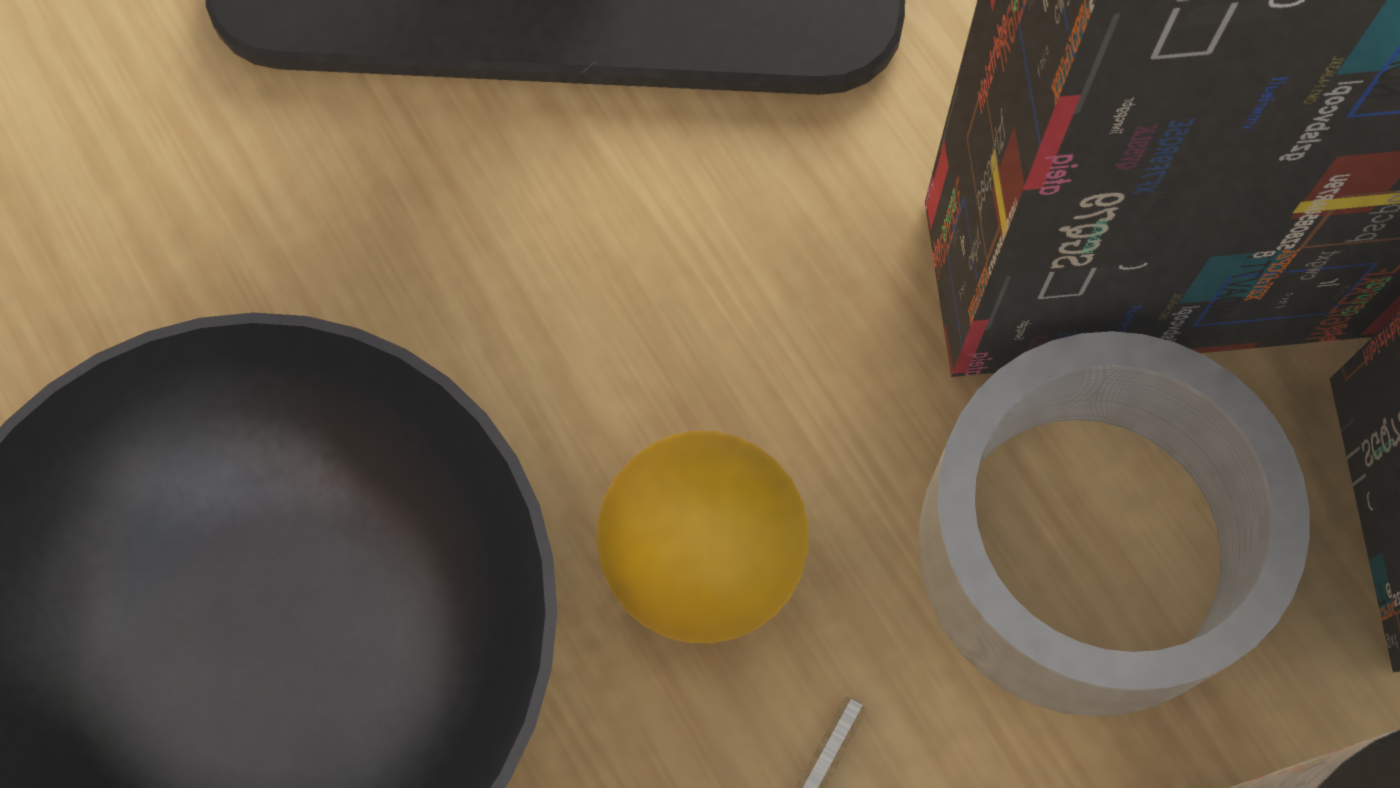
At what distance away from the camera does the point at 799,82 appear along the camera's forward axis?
1.704ft

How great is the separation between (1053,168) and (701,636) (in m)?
0.15

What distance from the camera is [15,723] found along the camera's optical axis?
0.45 meters

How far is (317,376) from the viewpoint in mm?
467

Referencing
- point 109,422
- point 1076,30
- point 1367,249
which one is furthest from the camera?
point 109,422

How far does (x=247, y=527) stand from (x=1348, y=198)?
0.30 meters

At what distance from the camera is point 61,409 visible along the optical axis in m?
0.45

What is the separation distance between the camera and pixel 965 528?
0.43m

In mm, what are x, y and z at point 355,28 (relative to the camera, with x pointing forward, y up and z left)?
(526, 113, 107)

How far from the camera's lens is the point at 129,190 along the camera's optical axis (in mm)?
520

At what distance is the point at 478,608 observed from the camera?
46.2cm

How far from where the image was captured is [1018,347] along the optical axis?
1.565 ft

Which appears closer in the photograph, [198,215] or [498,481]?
[498,481]

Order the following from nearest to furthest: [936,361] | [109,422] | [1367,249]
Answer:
[1367,249]
[109,422]
[936,361]

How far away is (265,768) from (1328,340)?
32.7 centimetres

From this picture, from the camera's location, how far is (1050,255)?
414mm

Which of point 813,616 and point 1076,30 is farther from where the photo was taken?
point 813,616

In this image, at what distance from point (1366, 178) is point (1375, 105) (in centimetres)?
3.9

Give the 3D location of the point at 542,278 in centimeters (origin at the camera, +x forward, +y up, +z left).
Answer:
(50.9, 3.5, 4.7)

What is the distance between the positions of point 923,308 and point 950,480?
8.2 centimetres

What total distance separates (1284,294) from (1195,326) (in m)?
0.03

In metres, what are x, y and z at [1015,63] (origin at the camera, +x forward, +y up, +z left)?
(0.372, 0.072, -0.069)
